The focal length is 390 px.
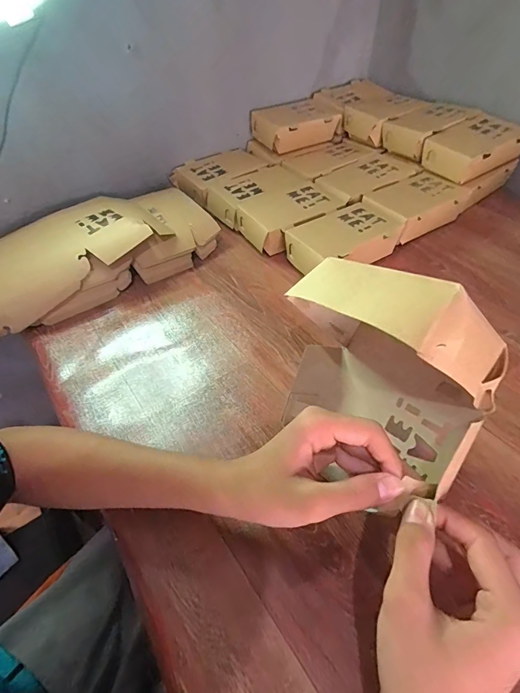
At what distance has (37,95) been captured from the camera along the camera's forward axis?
0.543m

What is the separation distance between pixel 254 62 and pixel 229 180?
0.336 meters

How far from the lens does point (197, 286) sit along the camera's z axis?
22.11 inches

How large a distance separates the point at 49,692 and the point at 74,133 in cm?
78.5

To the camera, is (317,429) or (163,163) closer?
(317,429)

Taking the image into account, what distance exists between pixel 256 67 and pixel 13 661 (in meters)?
1.030

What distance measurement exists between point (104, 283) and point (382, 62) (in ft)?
2.588

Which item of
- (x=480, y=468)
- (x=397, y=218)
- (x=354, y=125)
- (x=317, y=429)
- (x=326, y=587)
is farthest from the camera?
(x=354, y=125)

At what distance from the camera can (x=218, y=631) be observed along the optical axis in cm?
28.3

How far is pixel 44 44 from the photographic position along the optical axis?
485 mm

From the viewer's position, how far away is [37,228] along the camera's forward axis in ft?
1.834

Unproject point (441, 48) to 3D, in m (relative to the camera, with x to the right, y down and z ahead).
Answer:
(0.352, -0.577, 0.746)

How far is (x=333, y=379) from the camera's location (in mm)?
372

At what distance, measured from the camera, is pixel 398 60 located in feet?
2.689

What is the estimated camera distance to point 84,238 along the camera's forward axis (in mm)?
526

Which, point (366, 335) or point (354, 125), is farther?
point (354, 125)

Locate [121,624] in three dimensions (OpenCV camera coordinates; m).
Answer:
(-0.156, 0.314, 0.447)

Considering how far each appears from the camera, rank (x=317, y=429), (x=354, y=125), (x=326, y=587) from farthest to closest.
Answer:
(x=354, y=125) > (x=326, y=587) > (x=317, y=429)

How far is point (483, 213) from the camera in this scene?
26.28 inches

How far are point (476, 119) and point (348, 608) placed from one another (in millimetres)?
765

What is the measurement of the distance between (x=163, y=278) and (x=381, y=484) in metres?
0.429

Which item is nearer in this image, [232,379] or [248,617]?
[248,617]

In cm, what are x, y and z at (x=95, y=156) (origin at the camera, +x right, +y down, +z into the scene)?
(-32.5, -37.5, 75.6)
